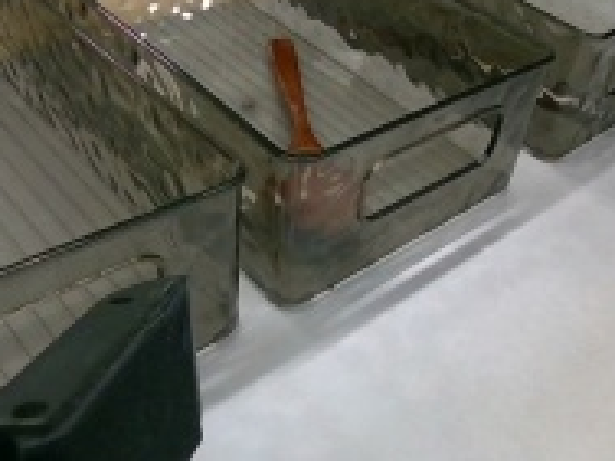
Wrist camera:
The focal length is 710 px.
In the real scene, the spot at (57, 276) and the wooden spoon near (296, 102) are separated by 20.8 cm, point to point.
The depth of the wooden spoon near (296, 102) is 38.6 cm.
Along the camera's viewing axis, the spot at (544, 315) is 29.8 cm out.
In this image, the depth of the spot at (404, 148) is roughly 27.2 cm.
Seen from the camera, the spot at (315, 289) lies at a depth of 29.5 cm.
